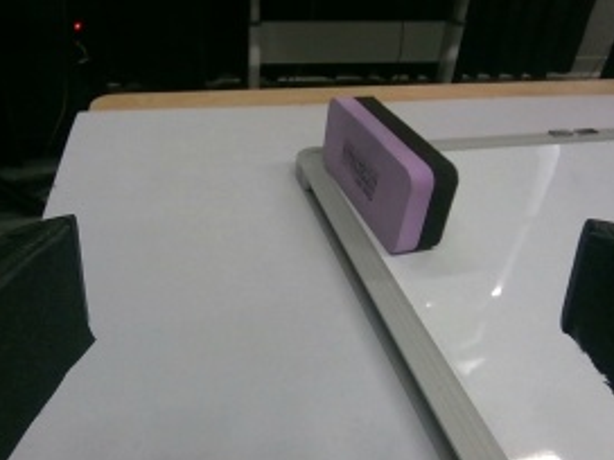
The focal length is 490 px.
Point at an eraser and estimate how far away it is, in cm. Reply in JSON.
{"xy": [396, 177], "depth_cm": 24.8}
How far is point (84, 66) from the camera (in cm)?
175.2
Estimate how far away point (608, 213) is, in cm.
30.8
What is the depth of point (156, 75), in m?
1.801
